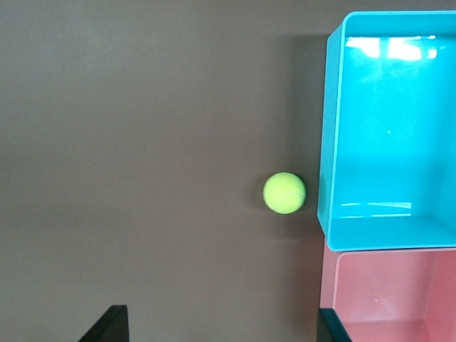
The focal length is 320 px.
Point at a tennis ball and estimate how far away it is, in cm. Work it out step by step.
Location: (284, 190)
Endpoints: (263, 193), (304, 193)
Apparent size = 304 − 263 = 41 px
Actual size ≈ 6.7 cm
Distance = focal length × actual size ÷ apparent size = 320 × 6.7 ÷ 41 = 52.3 cm
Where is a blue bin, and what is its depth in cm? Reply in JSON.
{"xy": [417, 91], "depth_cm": 51.4}
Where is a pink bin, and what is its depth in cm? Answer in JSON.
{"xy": [404, 304], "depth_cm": 64.4}
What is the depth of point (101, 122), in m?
0.506
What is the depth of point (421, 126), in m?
0.532
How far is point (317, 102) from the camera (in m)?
0.512
